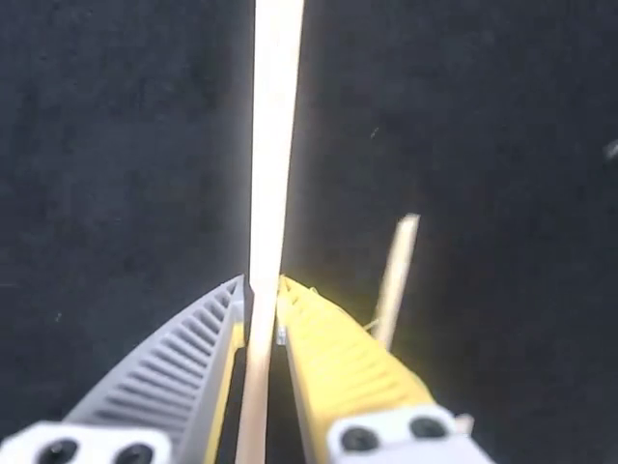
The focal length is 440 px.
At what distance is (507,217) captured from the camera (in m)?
0.166

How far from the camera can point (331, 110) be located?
152 mm

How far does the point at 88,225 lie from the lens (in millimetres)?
147

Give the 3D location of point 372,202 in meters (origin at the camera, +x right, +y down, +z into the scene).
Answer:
(0.027, -0.008, 0.159)

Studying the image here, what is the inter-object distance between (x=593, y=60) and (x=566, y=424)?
145 mm

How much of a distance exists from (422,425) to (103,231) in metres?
0.117

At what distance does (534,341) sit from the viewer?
17.4cm

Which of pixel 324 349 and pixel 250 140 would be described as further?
pixel 250 140

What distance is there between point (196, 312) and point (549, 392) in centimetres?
15.2

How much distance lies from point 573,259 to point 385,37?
11.1 centimetres

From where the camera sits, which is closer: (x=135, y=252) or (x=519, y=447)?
(x=135, y=252)

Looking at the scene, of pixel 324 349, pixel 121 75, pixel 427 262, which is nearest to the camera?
pixel 324 349

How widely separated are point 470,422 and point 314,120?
0.134 m

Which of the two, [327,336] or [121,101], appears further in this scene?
[121,101]

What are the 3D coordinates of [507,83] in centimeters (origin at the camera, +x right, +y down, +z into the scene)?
(7.5, -5.1, 15.9)

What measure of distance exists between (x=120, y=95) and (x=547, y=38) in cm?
15.1

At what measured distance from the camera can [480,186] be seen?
163 millimetres

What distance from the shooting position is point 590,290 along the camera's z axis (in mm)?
174

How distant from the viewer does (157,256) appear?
0.498 feet

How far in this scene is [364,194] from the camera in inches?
6.23

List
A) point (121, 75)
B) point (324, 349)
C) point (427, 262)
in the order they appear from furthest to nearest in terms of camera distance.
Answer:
point (427, 262) → point (121, 75) → point (324, 349)

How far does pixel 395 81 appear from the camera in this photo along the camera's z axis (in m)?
0.154

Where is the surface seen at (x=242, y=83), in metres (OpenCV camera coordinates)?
(-0.018, -0.048, 0.147)
